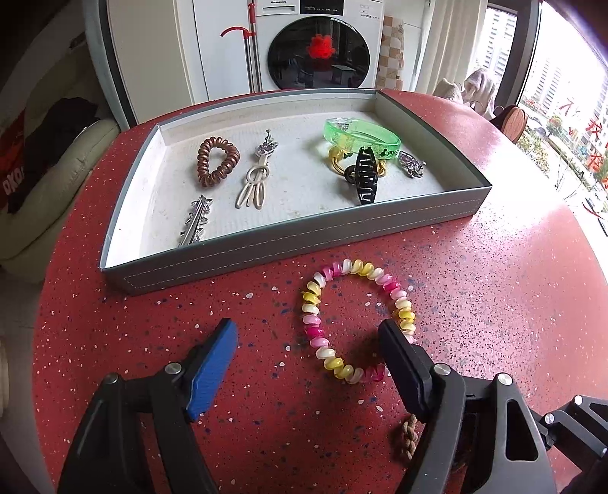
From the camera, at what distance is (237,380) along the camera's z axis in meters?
0.108

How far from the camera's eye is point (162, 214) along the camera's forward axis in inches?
6.57

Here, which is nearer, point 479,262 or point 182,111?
point 479,262

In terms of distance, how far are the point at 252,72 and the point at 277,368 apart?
101.6cm

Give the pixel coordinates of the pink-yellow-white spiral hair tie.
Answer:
(357,319)

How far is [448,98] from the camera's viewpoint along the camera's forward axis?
1.820 ft

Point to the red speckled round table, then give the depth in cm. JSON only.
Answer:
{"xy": [494, 304], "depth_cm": 12.8}

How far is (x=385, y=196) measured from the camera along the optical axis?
17.4 cm

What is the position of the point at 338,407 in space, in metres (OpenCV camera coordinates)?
(0.016, 0.075, 0.101)

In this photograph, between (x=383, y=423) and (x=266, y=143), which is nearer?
(x=383, y=423)

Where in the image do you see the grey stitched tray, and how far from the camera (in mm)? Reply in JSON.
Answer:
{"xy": [289, 236], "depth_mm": 126}

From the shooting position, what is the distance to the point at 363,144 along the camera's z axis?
0.173 m

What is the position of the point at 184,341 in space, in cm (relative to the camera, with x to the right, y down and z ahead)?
(-7.2, 4.8, 11.8)

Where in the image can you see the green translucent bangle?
(361, 133)

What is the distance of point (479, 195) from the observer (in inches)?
5.70

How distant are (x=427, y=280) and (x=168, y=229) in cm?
19.2

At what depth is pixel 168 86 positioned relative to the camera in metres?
0.571

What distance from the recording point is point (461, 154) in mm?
166

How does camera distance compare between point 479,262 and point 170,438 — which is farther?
point 479,262

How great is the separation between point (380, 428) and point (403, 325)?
59mm

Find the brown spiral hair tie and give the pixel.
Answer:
(217,162)

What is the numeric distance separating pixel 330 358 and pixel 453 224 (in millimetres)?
147
